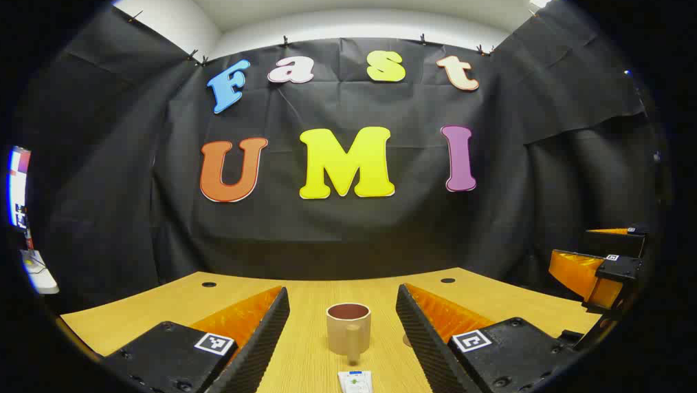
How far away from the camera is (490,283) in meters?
0.521

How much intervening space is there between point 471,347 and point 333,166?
2.449 ft

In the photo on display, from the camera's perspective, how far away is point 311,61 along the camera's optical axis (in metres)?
0.796

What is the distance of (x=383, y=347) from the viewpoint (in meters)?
0.294

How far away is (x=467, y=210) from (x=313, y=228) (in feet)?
1.955

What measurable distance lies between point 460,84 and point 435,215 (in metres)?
0.735

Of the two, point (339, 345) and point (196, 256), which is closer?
point (339, 345)

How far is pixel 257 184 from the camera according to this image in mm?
750

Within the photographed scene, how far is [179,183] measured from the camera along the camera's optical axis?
679mm

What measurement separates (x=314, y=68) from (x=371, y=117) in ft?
1.203

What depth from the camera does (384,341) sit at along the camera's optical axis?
1.026ft

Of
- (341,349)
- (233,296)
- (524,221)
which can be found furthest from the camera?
(524,221)

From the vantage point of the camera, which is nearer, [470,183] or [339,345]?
[339,345]

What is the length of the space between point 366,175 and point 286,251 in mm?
416

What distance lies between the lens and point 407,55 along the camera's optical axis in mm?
829

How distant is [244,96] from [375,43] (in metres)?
0.686

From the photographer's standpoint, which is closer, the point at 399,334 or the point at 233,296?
the point at 399,334

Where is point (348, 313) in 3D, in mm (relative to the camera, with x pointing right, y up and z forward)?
(0, -232, 336)

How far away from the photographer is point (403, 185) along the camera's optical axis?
77.6cm

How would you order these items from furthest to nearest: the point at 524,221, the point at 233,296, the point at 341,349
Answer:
the point at 524,221, the point at 233,296, the point at 341,349

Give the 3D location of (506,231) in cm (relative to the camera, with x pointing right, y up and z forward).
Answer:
(65.1, -16.0, 72.7)

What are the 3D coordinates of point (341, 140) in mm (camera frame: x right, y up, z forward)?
(-23, 232, 782)

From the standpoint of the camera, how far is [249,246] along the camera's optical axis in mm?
725
